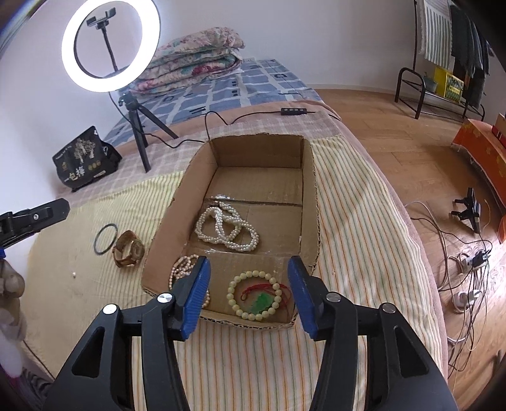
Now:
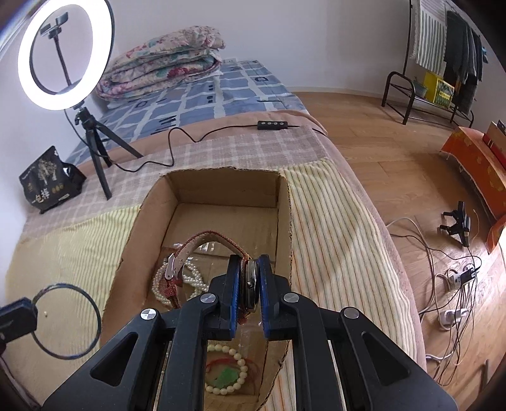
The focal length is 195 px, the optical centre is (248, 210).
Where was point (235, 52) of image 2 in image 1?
[253, 53]
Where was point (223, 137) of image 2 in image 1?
[252, 120]
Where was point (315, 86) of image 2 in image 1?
[330, 83]
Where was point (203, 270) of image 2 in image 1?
[242, 213]
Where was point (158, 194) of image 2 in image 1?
[204, 155]
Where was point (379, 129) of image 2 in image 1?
[392, 123]
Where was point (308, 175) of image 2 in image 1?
[325, 146]
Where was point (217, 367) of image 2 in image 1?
[253, 294]
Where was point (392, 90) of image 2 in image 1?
[404, 86]
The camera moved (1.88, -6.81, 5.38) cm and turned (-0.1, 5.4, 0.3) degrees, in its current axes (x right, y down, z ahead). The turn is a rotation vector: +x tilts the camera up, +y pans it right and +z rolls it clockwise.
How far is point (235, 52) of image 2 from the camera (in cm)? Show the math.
Same point in image 1: (253, 53)
Lens distortion: too large to triangulate
Depth: about 107.4 cm
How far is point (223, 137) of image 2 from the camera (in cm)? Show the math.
Same point in image 1: (252, 120)
Lens distortion: too large to triangulate
Depth: about 40.1 cm
